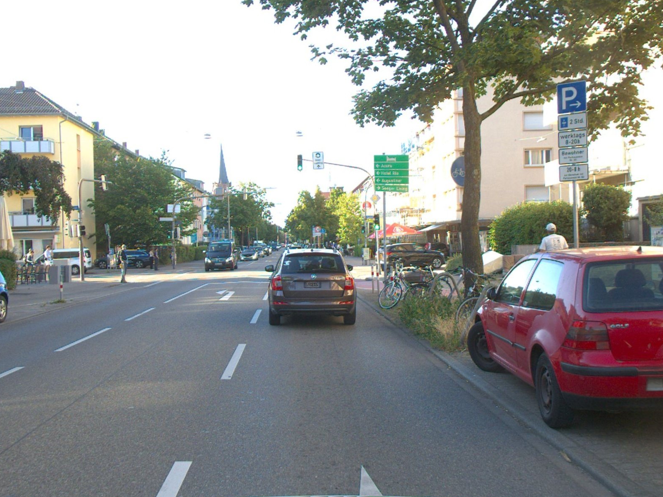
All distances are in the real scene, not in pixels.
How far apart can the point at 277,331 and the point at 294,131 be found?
33662 mm

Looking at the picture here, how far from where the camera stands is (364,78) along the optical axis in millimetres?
11611

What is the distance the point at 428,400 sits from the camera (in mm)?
6807

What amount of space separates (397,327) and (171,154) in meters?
52.0

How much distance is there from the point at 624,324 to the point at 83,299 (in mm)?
20220

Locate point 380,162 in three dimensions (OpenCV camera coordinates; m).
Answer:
(1.40, -2.33, 19.33)

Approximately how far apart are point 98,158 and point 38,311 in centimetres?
5246

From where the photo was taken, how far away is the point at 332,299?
12.3 m

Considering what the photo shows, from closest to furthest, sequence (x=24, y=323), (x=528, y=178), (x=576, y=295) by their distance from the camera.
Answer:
(x=576, y=295)
(x=24, y=323)
(x=528, y=178)

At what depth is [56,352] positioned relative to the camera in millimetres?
10292

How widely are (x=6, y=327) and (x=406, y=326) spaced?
8862 mm

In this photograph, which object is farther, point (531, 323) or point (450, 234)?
point (450, 234)

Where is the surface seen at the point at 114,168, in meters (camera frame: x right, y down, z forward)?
(-19.72, -6.94, 61.21)

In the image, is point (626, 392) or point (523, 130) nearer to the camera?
point (626, 392)

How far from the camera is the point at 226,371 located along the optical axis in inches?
326

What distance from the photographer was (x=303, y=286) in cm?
1236

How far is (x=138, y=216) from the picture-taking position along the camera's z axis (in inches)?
2280

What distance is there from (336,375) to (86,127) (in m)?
57.3

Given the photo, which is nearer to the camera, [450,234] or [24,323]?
[24,323]

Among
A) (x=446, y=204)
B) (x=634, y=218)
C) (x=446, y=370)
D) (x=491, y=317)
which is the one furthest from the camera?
(x=446, y=204)

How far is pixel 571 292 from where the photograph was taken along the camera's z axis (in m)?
5.59

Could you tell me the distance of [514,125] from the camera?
53664 millimetres

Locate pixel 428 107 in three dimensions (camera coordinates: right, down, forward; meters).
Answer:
(1.70, -2.34, 11.88)
